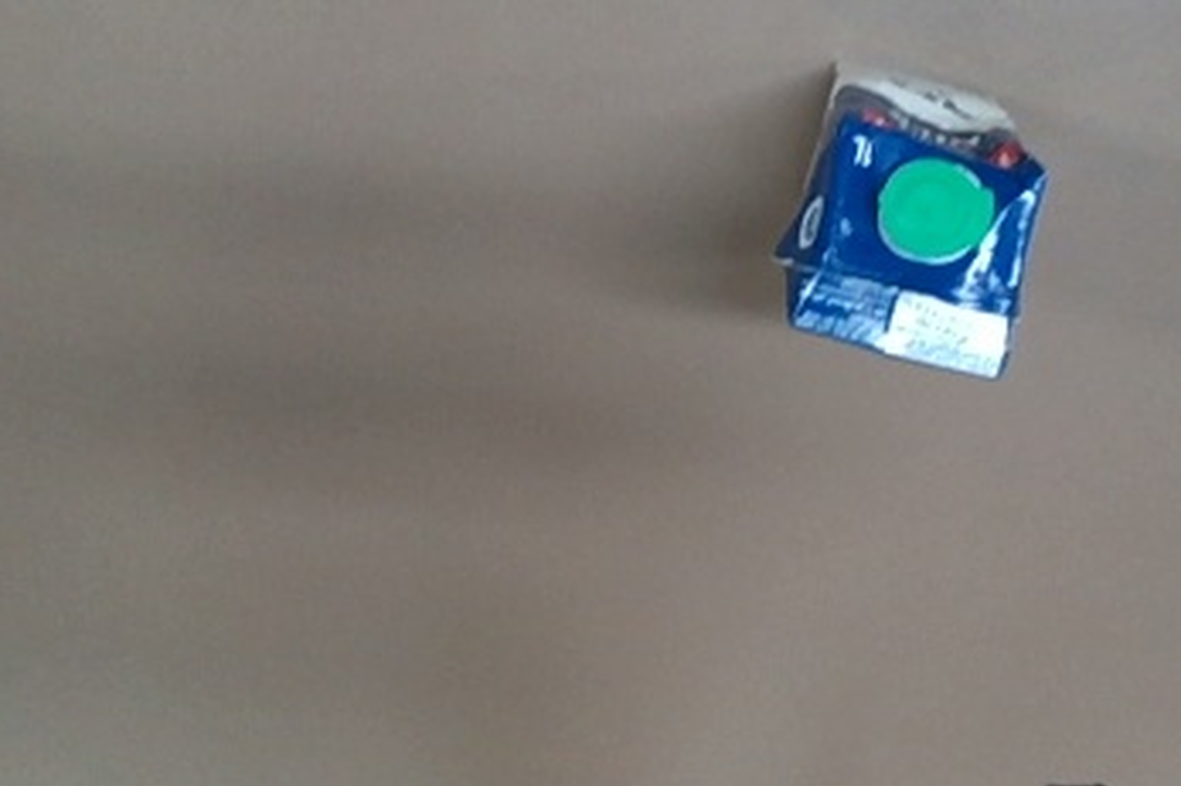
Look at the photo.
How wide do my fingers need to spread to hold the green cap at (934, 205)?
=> Something like 3.4 centimetres.
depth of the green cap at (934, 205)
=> 41.7 centimetres from the camera.
